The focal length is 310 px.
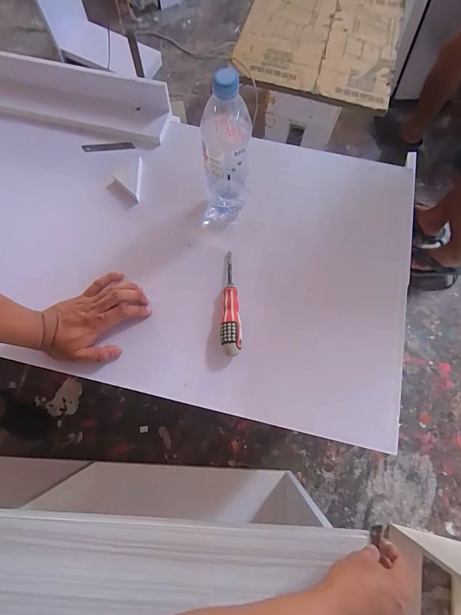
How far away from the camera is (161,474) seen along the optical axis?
1.079 m

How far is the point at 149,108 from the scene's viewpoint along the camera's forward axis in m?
0.641

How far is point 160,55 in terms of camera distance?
1.859 metres

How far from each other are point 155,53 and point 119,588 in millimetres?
2437

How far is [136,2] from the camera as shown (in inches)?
38.72

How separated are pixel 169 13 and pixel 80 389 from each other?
2541mm

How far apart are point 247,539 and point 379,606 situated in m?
0.186

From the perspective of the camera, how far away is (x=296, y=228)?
581mm

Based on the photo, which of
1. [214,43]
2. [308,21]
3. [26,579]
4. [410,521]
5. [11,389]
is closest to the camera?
[26,579]

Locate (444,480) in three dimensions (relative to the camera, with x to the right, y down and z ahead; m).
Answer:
(0.784, 0.632, 1.125)

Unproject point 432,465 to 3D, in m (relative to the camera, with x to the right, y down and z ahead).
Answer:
(0.752, 0.586, 1.144)

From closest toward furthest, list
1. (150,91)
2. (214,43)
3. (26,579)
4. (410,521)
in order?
(26,579) < (150,91) < (410,521) < (214,43)

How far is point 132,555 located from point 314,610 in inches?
10.97

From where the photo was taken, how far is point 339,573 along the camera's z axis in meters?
0.374

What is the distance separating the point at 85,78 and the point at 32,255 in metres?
0.381

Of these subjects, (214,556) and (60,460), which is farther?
(60,460)

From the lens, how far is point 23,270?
0.642 metres

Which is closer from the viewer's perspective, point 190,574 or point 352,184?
point 190,574

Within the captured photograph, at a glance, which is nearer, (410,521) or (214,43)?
(410,521)

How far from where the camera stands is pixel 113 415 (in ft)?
3.834

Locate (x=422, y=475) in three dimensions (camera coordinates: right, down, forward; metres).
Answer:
(0.706, 0.617, 1.129)

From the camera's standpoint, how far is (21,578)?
45.8 centimetres

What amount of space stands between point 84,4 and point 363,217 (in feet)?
6.917
